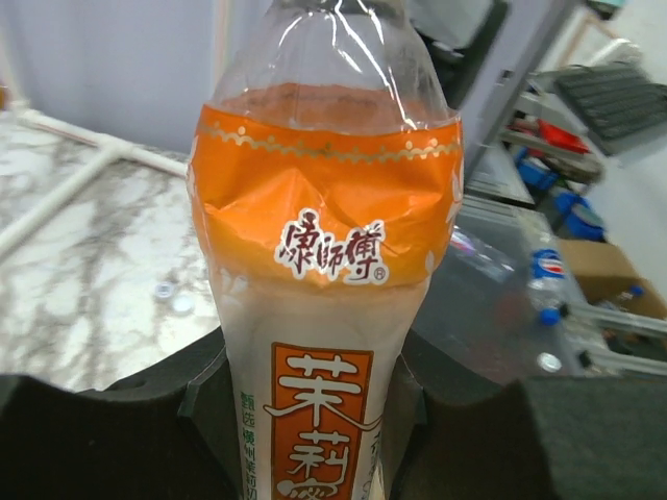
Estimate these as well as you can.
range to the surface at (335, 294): 74 millimeters.
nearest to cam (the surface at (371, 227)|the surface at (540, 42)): The surface at (371, 227).
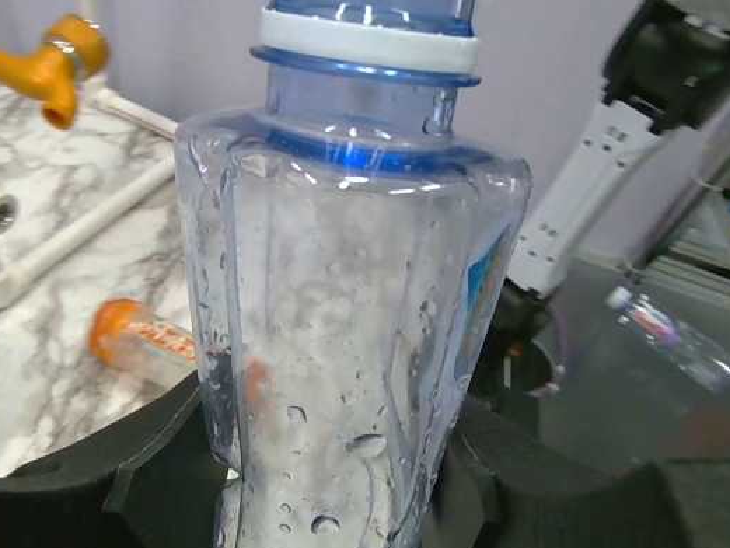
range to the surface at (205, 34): 807 millimeters.
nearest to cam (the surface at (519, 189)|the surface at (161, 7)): The surface at (519, 189).
